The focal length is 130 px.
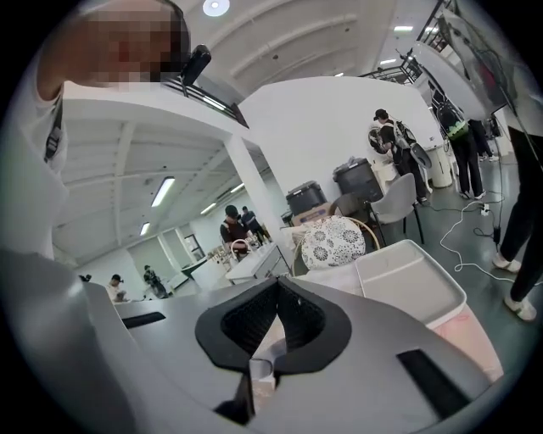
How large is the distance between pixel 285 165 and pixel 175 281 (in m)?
5.787

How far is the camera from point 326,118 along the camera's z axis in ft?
6.612

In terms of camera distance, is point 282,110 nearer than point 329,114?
No

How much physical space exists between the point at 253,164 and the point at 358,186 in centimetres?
162.8

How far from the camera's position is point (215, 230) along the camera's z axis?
4.980 m

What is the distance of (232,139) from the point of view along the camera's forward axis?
183.7 cm

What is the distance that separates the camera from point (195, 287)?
11.579ft

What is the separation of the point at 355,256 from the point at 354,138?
7.729 ft

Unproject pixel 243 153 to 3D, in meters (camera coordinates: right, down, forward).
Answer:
(-0.516, -1.024, 1.923)

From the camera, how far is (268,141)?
2.511 meters

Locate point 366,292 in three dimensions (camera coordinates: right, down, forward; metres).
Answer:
(0.248, 0.210, 0.274)

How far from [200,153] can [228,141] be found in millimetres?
756

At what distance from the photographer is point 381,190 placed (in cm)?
150.4

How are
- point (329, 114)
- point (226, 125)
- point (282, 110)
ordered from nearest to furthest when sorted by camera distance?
point (226, 125)
point (329, 114)
point (282, 110)

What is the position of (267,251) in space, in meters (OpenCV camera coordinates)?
(-0.102, 0.449, 1.584)

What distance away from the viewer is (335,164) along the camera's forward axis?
219.9 centimetres

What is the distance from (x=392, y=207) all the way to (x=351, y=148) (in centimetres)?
176.8

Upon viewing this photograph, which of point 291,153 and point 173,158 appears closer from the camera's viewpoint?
point 173,158

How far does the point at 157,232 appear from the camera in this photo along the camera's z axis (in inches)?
161.63

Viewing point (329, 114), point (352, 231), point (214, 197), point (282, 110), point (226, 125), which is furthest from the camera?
point (214, 197)

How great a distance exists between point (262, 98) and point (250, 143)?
118.3cm

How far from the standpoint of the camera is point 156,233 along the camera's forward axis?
4.025 m
